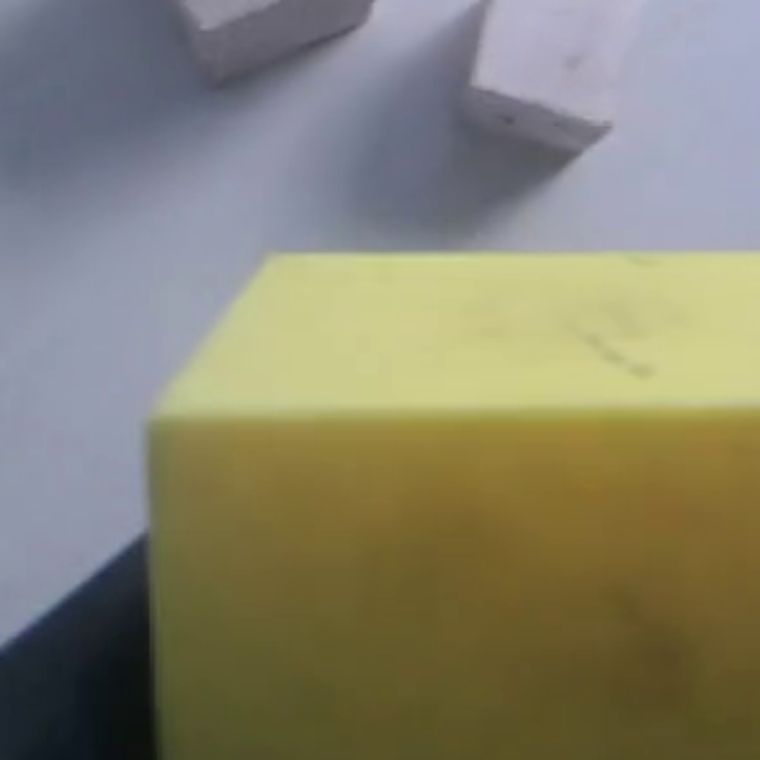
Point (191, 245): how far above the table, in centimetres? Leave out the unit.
0.0
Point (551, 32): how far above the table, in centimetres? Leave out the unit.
3.9
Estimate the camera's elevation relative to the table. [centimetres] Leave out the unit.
35.8
